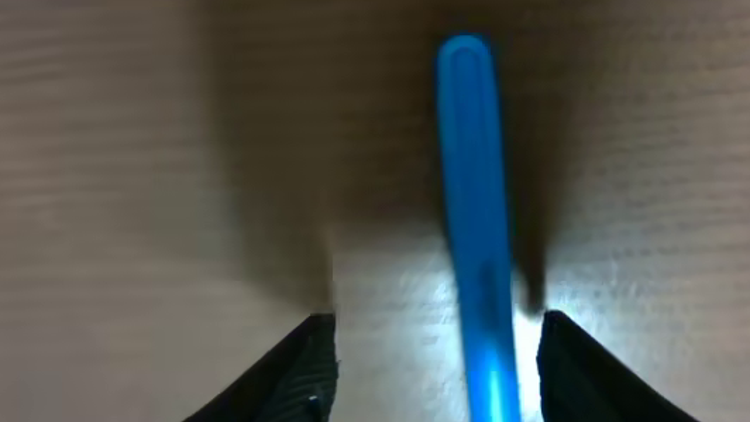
Aim at the blue handle at pixel (474,202) image vertical direction: up
the blue handle at pixel (474,202) offset from gripper (L/R) (centimetres; count right as positive): 1.0
estimated depth of the blue handle at pixel (474,202) (centimetres): 8.1
